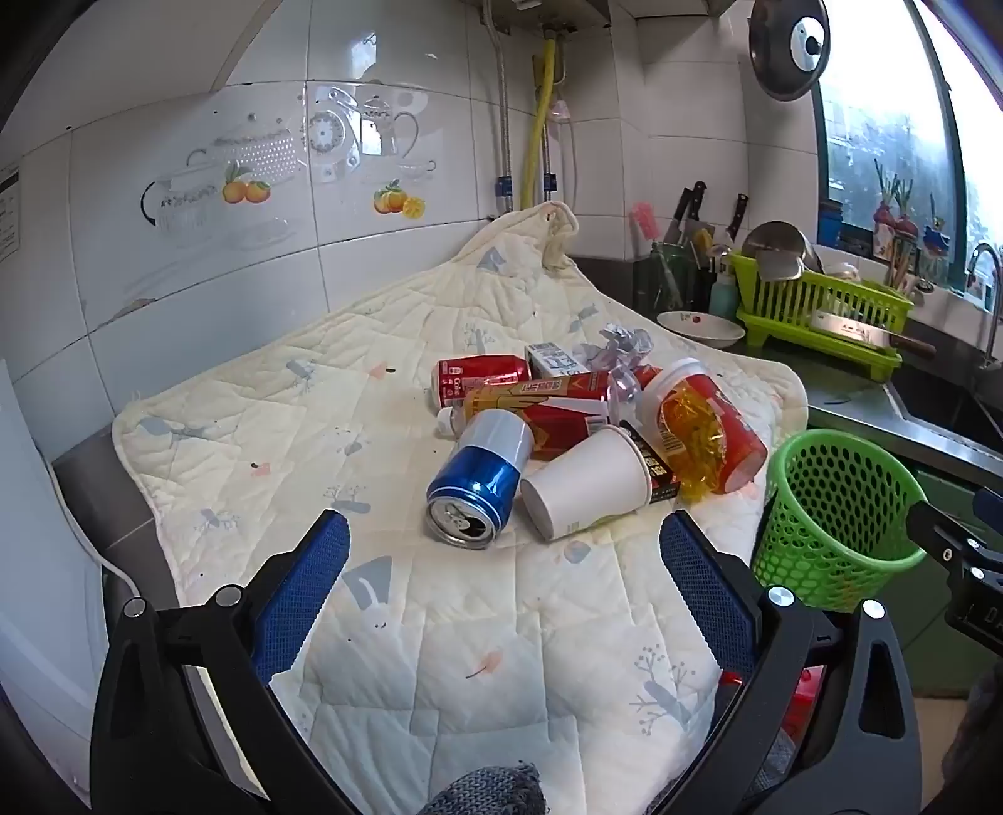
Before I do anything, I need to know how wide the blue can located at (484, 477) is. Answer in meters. Maybe 0.057 m.
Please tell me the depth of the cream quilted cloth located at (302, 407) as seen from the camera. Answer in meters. The camera is 0.431 m from the cream quilted cloth located at (302, 407).
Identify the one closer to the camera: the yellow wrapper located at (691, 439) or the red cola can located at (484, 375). The yellow wrapper is closer to the camera.
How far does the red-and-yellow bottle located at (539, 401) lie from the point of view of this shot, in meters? 0.344 m, roughly.
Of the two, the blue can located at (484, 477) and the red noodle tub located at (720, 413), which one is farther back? Farther: the red noodle tub
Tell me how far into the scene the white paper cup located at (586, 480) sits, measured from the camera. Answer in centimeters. 27.4 cm or so.
